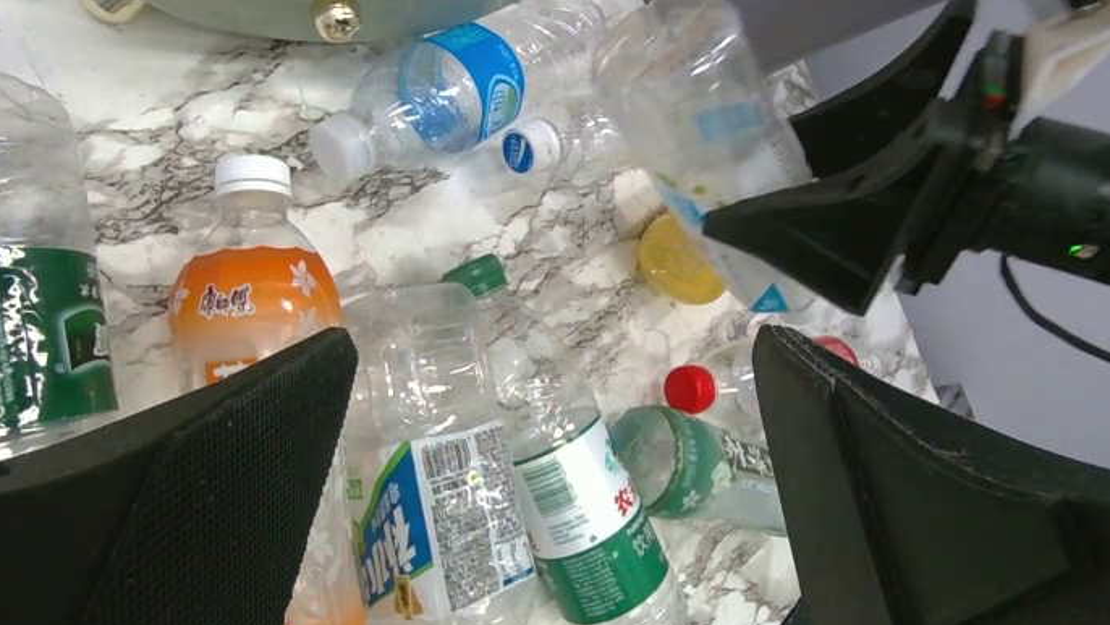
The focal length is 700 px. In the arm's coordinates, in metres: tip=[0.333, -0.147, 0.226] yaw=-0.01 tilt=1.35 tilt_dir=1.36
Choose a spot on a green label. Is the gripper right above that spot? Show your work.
Green label: pixel (0, 324)
Spot straight below the gripper: (227, 448)
Error right in the image ≈ -0.088 m
Error up in the image ≈ 0.021 m
Image right, in the arm's axes = (cos(yaw), sin(yaw)) = (cos(-0.01), sin(-0.01)) = (1.000, -0.010)
Image up, in the arm's axes = (-sin(yaw), cos(yaw)) = (0.010, 1.000)
Move = error right × image right + error up × image up = -0.088 × (1.000, -0.010) + 0.021 × (0.010, 1.000) = (-0.088, 0.022) m
Target = tip + move = (0.333, -0.147) + (-0.088, 0.022) = (0.245, -0.125) m
Distance to move = √((-0.088)² + 0.022²) = 0.091 m
Lined up (within 0.02 m)? 0.091 ≥ 0.02, so no
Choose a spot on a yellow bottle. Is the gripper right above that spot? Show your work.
Yellow bottle: pixel (677, 269)
Spot straight below the gripper: (227, 448)
Error right in the image ≈ 0.263 m
Error up in the image ≈ 0.141 m
Image right, in the arm's axes = (cos(yaw), sin(yaw)) = (cos(-0.01), sin(-0.01)) = (1.000, -0.010)
Image up, in the arm's axes = (-sin(yaw), cos(yaw)) = (0.010, 1.000)
Move = error right × image right + error up × image up = 0.263 × (1.000, -0.010) + 0.141 × (0.010, 1.000) = (0.264, 0.138) m
Target = tip + move = (0.333, -0.147) + (0.264, 0.138) = (0.597, -0.009) m
Distance to move = √(0.264² + 0.138²) = 0.298 m
Lined up (within 0.02 m)? 0.298 ≥ 0.02, so no
